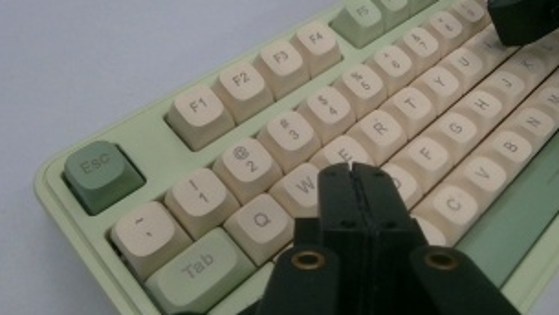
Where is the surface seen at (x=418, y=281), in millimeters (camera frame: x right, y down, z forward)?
(23, 20, 62)

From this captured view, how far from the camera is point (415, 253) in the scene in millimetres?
70

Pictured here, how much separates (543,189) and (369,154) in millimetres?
64

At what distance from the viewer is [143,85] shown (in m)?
0.199

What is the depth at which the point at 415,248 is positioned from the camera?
0.242ft

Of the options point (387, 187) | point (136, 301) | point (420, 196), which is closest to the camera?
point (387, 187)

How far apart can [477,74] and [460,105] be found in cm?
2.1

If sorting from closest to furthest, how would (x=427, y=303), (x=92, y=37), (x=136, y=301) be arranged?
(x=427, y=303), (x=136, y=301), (x=92, y=37)

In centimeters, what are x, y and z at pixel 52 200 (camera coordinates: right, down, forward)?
(-7.1, 1.4, 13.0)

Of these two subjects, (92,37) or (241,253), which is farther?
(92,37)

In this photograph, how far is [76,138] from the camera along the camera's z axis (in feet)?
0.591

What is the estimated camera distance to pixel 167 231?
0.388 ft

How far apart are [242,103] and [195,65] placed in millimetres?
73

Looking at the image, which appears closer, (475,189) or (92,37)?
(475,189)

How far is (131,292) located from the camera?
0.115m

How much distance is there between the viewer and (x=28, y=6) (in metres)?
0.230

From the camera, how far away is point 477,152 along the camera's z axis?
147 mm

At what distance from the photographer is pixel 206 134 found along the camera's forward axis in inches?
5.54

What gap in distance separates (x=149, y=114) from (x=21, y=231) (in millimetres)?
66

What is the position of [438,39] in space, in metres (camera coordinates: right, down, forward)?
(0.072, -0.053, 0.176)

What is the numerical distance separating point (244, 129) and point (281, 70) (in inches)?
1.07

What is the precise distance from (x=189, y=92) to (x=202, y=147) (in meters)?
0.020
